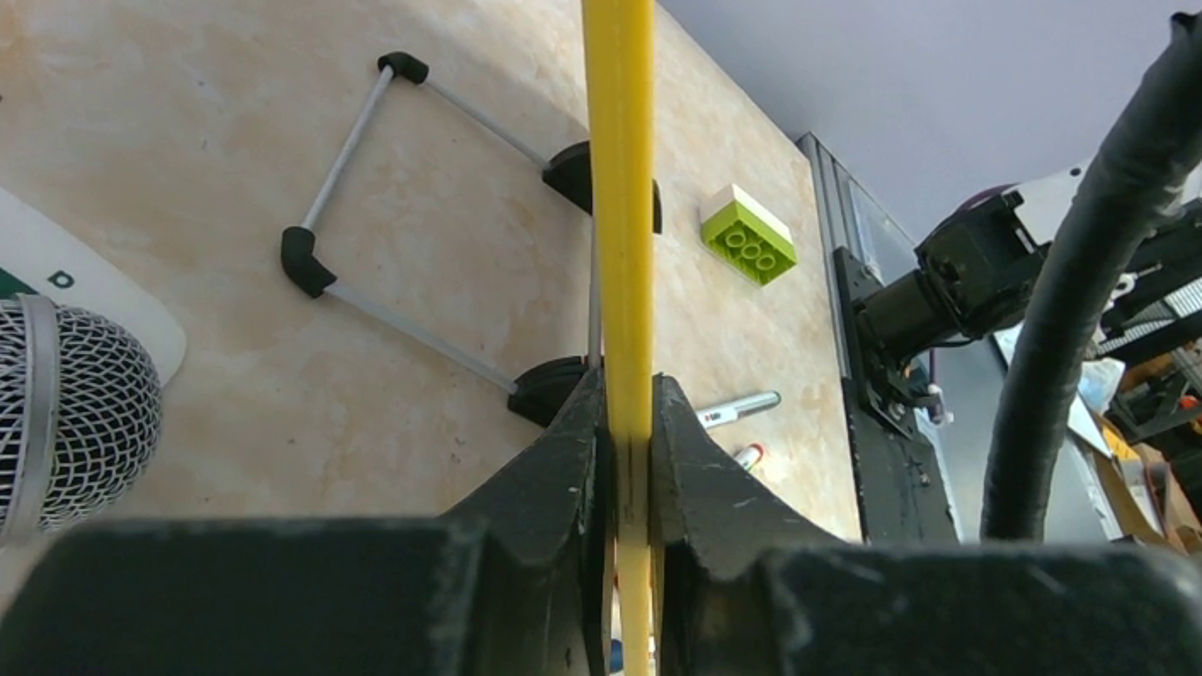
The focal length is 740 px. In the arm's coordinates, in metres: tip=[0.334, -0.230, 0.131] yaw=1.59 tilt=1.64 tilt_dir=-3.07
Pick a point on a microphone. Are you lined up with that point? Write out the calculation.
Microphone: at (28, 382)
Where the gripper would land if lowered vertically: (368, 583)
Error right in the picture ≈ -0.092 m
Error up in the picture ≈ -0.009 m (measured parallel to the ground, though from here the point appears above the landing spot)
Picture right, in the arm's axes = (cos(yaw), sin(yaw)) = (cos(1.59), sin(1.59)) = (-0.019, 1.000)
Picture up, in the arm's axes = (-sin(yaw), cos(yaw)) = (-1.000, -0.019)
Move = error right * picture right + error up * picture up = -0.092 * (-0.019, 1.000) + (-0.009) * (-1.000, -0.019) = (0.011, -0.092) m
Target = tip + move = (0.334, -0.230) + (0.011, -0.092) = (0.345, -0.322) m
Distance to move = sqrt(0.011^2 + (-0.092)^2) = 0.093 m
Lined up (within 0.02 m)? 0.093 >= 0.02, so no
